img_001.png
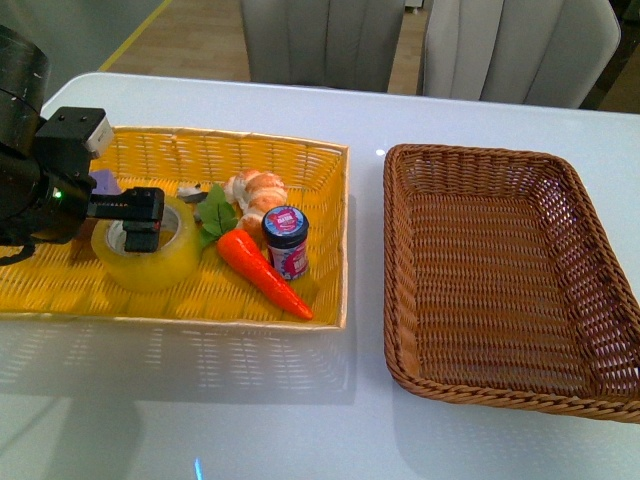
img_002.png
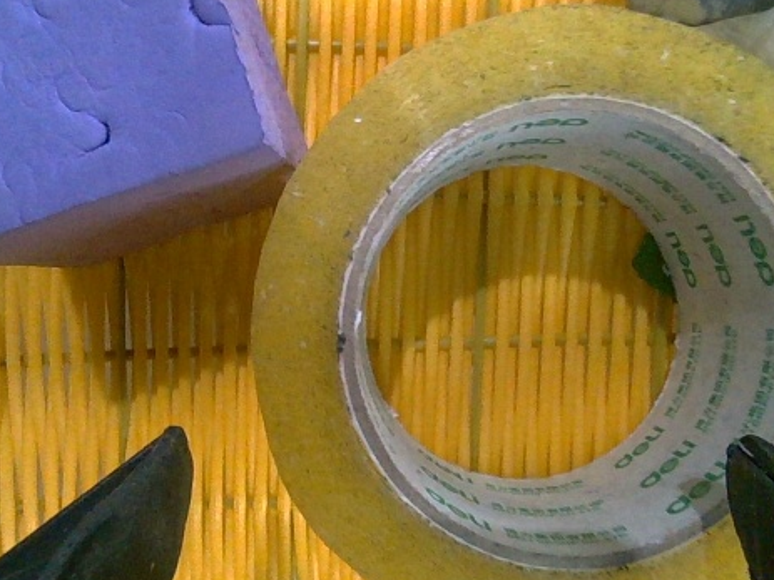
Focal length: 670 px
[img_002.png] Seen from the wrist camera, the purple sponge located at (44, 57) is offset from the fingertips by 0.06 m to the left.
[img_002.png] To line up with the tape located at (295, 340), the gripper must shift left.
